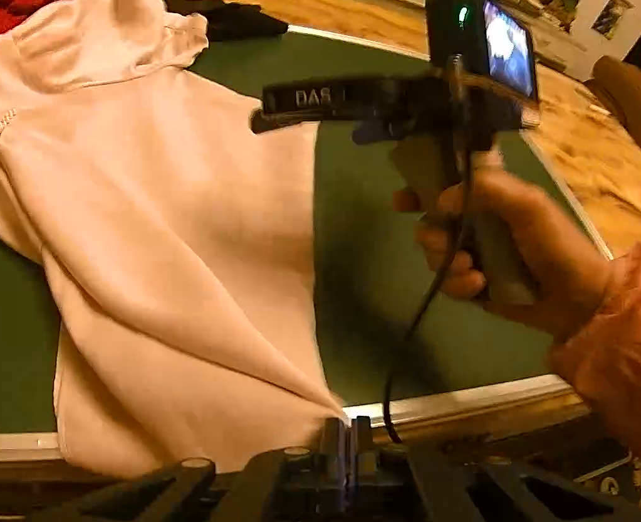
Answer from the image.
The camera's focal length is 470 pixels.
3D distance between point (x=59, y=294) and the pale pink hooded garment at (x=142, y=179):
123mm
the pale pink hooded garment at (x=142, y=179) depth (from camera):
343mm
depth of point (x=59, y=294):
255mm
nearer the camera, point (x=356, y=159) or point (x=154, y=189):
point (x=154, y=189)
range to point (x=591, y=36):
2551mm
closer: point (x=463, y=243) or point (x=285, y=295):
point (x=463, y=243)
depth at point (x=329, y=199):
402mm
